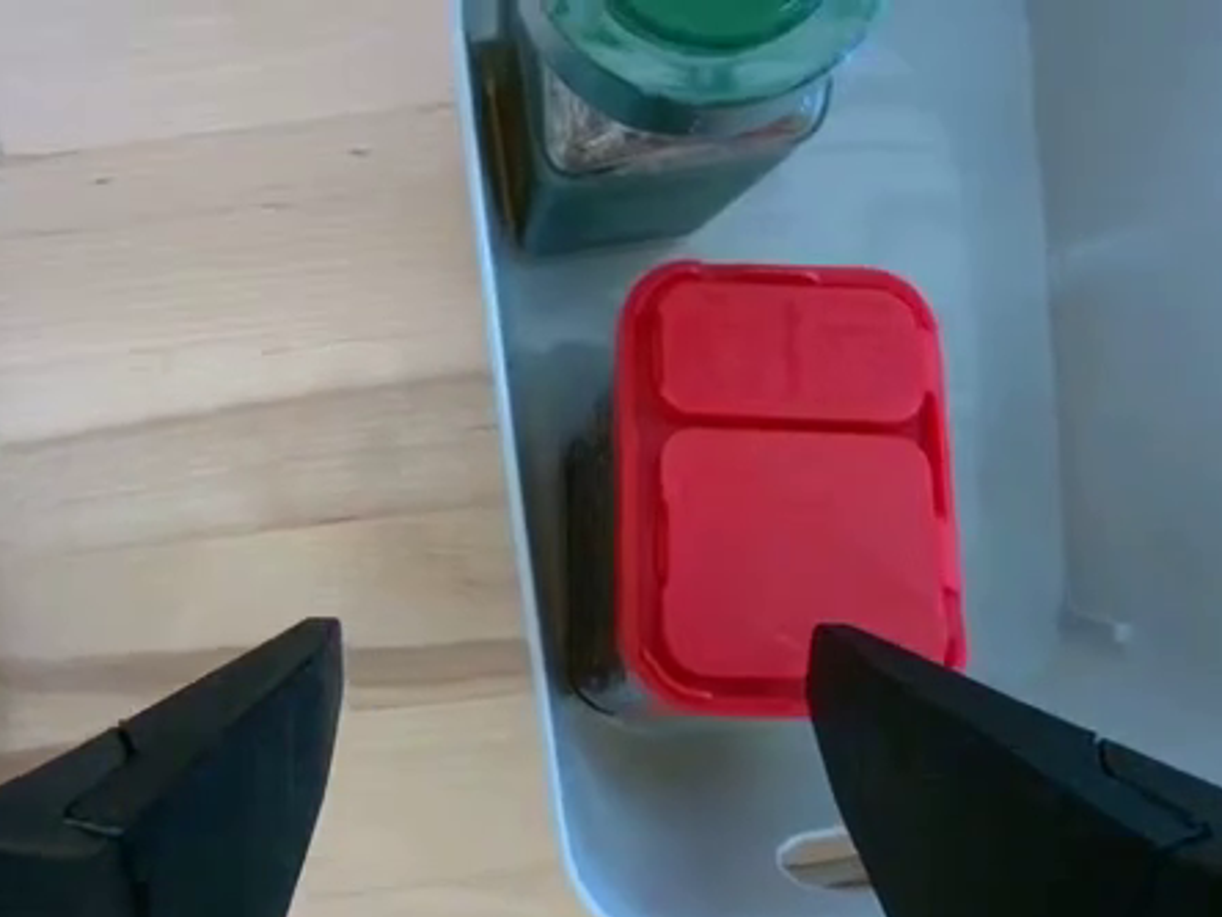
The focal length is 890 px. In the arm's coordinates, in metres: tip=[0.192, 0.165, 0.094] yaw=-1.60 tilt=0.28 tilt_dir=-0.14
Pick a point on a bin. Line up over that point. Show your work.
Bin: pixel (1143, 359)
Where the gripper would land: (519, 553)
Error right in the picture ≈ 0.128 m
Error up in the picture ≈ 0.044 m
Picture right, in the arm's axes = (cos(yaw), sin(yaw)) = (cos(-1.60), sin(-1.60)) = (-0.029, -1.000)
Picture up, in the arm's axes = (-sin(yaw), cos(yaw)) = (1.000, -0.029)
Move = error right · picture right + error up · picture up = 0.128 · (-0.029, -1.000) + 0.044 · (1.000, -0.029) = (0.040, -0.129) m
Goal = tip + move = (0.192, 0.165) + (0.040, -0.129) = (0.232, 0.036) m
Length of the move = √(0.040² + (-0.129)²) = 0.135 m
Lined up before moving (within 0.02 m)? 0.135 ≥ 0.02, so no
